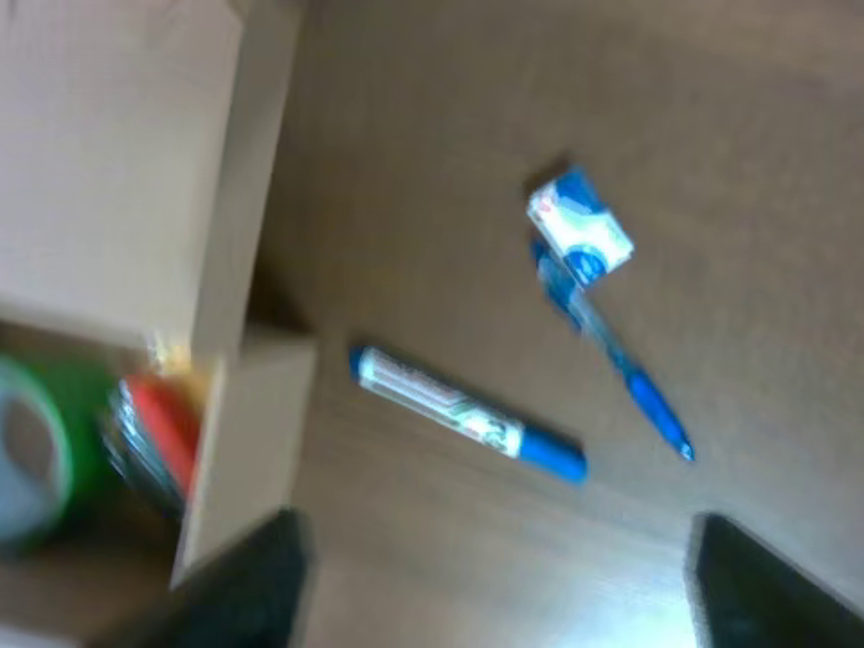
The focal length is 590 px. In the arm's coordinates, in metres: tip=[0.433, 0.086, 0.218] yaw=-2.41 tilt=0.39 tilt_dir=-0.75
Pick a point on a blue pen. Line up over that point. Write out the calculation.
Blue pen: at (557, 279)
Where the gripper would land: (520, 370)
Offset right in the picture ≈ 0.019 m
Offset up in the picture ≈ 0.049 m
Picture right, in the arm's axes = (cos(yaw), sin(yaw)) = (cos(-2.41), sin(-2.41)) = (-0.744, -0.668)
Picture up, in the arm's axes = (-sin(yaw), cos(yaw)) = (0.668, -0.744)
Move = offset right * picture right + offset up * picture up = 0.019 * (-0.744, -0.668) + 0.049 * (0.668, -0.744) = (0.019, -0.049) m
Goal = tip + move = (0.433, 0.086) + (0.019, -0.049) = (0.452, 0.037) m
Length of the move = sqrt(0.019^2 + (-0.049)^2) = 0.053 m
Lined up to begin with (within 0.02 m)? 0.053 >= 0.02, so no
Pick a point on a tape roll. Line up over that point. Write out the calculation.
Tape roll: at (22, 468)
Where the gripper would land: (520, 370)
Offset right in the picture ≈ -0.288 m
Offset up in the picture ≈ -0.061 m
Picture right, in the arm's axes = (cos(yaw), sin(yaw)) = (cos(-2.41), sin(-2.41)) = (-0.744, -0.668)
Picture up, in the arm's axes = (-sin(yaw), cos(yaw)) = (0.668, -0.744)
Move = offset right * picture right + offset up * picture up = -0.288 * (-0.744, -0.668) + (-0.061) * (0.668, -0.744) = (0.174, 0.238) m
Goal = tip + move = (0.433, 0.086) + (0.174, 0.238) = (0.607, 0.324) m
Length of the move = sqrt(0.174^2 + 0.238^2) = 0.295 m
Lined up to begin with (within 0.02 m)? 0.295 >= 0.02, so no
